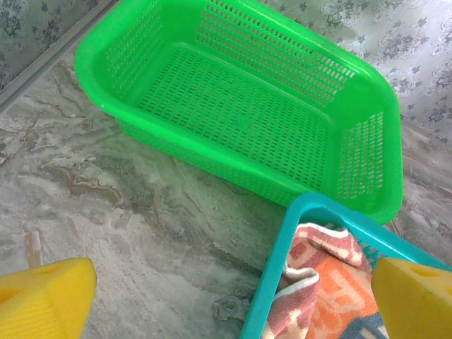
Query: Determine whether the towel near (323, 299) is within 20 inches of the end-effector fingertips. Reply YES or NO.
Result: YES
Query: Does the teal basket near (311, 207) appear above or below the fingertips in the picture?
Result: above
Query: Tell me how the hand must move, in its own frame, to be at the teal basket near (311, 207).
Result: right: 2.9 inches, then down: 2.8 inches, then forward: 5.8 inches
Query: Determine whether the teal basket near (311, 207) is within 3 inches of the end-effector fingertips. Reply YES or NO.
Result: NO
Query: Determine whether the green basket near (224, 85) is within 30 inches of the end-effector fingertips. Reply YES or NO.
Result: YES
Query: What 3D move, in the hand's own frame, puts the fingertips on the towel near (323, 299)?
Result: right: 3.5 inches, then down: 6.2 inches, then forward: 4.7 inches
